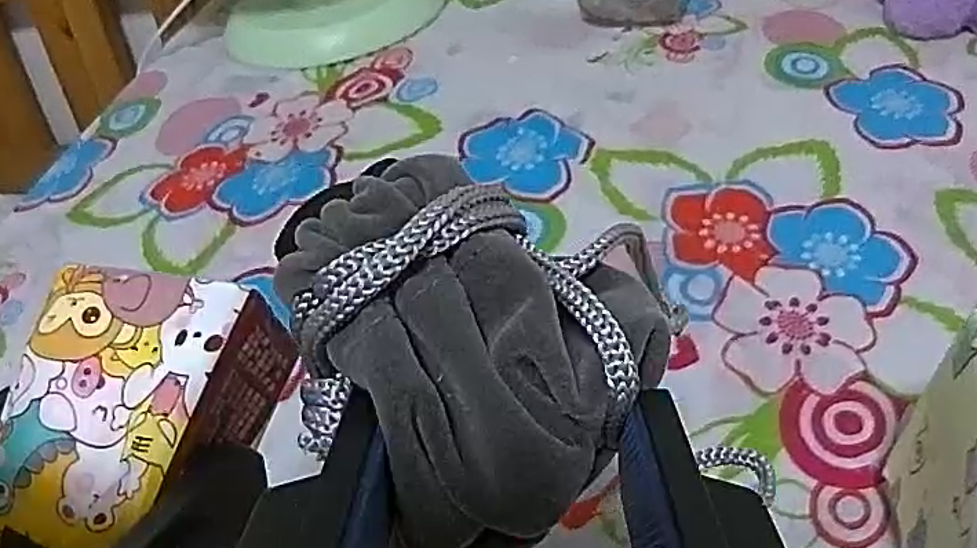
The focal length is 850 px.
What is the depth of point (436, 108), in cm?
50.8
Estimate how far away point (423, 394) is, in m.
0.109
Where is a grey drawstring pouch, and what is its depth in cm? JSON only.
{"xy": [481, 368], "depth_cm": 11.0}
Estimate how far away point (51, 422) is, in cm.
12.9
